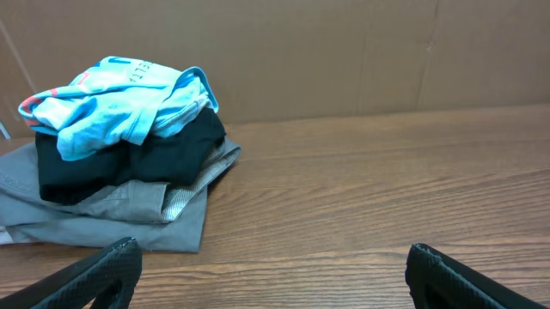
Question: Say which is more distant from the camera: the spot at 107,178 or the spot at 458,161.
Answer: the spot at 458,161

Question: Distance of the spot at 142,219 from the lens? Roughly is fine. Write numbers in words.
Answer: thirty centimetres

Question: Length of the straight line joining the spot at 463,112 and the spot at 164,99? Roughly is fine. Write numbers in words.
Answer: sixty-two centimetres

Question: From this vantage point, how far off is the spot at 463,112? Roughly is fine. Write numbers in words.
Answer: sixty-two centimetres

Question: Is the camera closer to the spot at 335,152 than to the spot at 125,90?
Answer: no

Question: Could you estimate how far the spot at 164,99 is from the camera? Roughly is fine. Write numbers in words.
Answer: thirty-six centimetres

